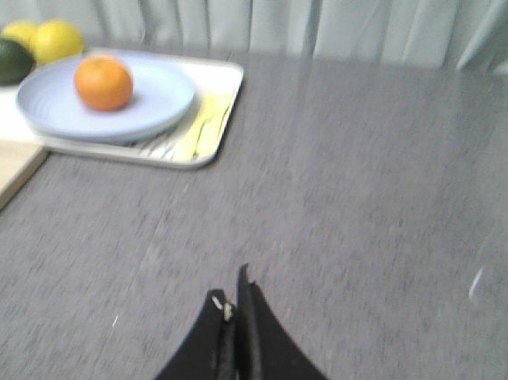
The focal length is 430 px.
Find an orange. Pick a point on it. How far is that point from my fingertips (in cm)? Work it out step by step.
Where the fingertips would meet: at (237, 321), depth ≈ 11.7 cm
Orange: at (102, 79), depth ≈ 53.7 cm
Forward = object depth − fingertip depth = 53.7 − 11.7 = 42.0 cm
Right of the fingertips ≈ -15.5 cm
Down from the fingertips ≈ -18.3 cm
Straight-line distance = √(forward² + right² + down²) = √(42.0² + (-15.5)² + (-18.3)²) = 48.4 cm
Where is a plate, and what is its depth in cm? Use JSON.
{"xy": [49, 102], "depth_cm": 58.8}
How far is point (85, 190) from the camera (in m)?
0.459
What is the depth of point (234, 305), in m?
0.106
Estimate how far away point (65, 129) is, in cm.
54.7
